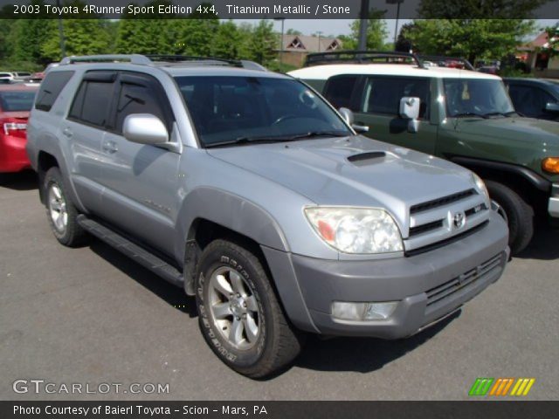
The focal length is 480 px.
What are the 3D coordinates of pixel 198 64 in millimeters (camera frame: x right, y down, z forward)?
(-718, -1292, 4242)

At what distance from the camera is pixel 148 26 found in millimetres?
37188

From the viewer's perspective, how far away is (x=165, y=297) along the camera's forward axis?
13.0 ft

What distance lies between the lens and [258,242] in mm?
2553

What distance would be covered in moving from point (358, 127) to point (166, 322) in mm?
2479

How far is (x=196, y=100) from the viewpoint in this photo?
3.41 meters

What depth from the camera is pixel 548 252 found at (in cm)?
526

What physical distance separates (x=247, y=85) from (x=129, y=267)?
6.78 ft

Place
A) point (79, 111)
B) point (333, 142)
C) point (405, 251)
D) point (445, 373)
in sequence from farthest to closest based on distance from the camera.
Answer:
1. point (79, 111)
2. point (333, 142)
3. point (445, 373)
4. point (405, 251)

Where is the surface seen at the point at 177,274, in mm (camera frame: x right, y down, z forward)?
(-705, 451, 3309)

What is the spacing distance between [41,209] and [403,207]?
18.3 ft

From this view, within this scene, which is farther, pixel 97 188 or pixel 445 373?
pixel 97 188

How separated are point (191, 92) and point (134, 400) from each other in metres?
2.08

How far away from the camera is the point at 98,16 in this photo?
40062 millimetres

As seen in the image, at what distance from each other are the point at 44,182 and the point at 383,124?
4.05 metres

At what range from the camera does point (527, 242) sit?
4.78 meters

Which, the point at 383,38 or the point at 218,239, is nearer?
the point at 218,239

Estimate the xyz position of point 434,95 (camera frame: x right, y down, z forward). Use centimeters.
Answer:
(182, -134, 561)

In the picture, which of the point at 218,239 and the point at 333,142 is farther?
the point at 333,142

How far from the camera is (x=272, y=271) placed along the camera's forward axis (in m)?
2.53

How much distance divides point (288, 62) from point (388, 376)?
7395 centimetres

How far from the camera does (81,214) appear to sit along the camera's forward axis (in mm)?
4738

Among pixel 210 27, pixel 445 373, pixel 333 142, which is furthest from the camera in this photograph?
pixel 210 27
